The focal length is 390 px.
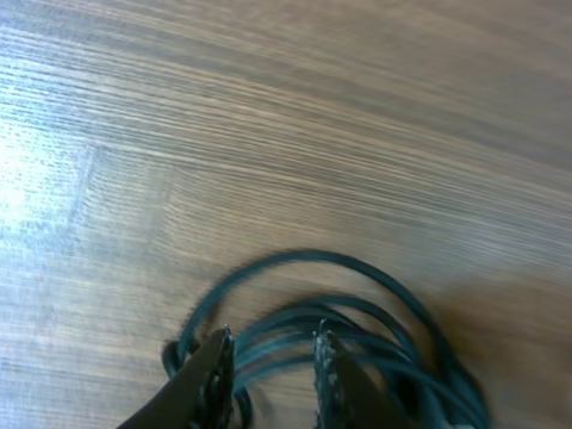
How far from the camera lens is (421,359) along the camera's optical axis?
198 millimetres

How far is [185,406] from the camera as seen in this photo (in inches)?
2.33

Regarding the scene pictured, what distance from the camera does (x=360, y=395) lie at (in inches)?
2.52

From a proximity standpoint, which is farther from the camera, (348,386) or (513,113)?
(513,113)

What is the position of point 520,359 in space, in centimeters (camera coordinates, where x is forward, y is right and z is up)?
(21.3, 12.9, -8.0)

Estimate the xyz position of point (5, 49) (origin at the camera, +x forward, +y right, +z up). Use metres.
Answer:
(0.171, -0.127, 0.075)

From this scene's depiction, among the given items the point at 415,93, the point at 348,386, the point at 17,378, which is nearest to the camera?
the point at 348,386

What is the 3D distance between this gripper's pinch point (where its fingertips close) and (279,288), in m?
0.09

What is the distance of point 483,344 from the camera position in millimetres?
209

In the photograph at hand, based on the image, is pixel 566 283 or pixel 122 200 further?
pixel 566 283

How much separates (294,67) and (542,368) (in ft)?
0.70

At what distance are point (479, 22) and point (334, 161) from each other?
11.9cm

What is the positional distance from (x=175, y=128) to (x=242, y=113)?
3.3 centimetres

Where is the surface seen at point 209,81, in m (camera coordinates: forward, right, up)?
(0.188, -0.038, 0.065)

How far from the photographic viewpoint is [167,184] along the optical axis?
0.18 m

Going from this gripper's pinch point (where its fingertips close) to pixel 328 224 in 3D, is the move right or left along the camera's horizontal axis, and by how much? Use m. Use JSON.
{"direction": "right", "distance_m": 0.024}

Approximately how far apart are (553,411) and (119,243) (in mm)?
248

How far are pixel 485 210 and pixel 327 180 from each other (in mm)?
91

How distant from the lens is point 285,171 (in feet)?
0.63

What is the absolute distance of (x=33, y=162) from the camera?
0.17 m

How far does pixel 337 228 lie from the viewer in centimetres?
19.6

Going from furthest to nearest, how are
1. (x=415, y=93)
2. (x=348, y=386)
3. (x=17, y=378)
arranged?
(x=415, y=93) → (x=17, y=378) → (x=348, y=386)

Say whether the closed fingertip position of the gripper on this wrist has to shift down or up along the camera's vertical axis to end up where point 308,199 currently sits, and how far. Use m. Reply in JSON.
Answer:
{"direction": "up", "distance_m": 0.041}

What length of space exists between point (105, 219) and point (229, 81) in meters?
0.09

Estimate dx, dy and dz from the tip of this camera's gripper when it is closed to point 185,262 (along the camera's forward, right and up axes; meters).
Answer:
(0.087, -0.045, 0.011)

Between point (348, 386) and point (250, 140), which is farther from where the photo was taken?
point (250, 140)

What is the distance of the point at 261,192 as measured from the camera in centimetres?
19.0
